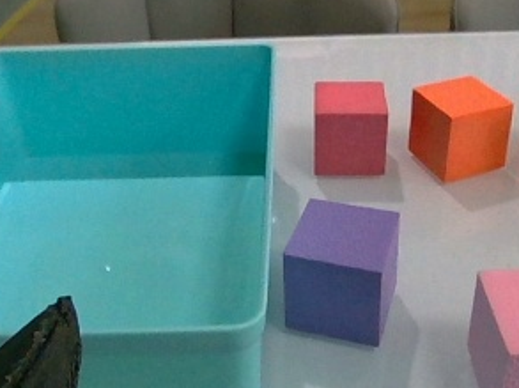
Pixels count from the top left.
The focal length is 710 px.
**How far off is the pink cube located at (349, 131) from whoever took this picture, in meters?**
About 0.563m from the camera.

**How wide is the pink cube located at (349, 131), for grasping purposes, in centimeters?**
roughly 5.6cm

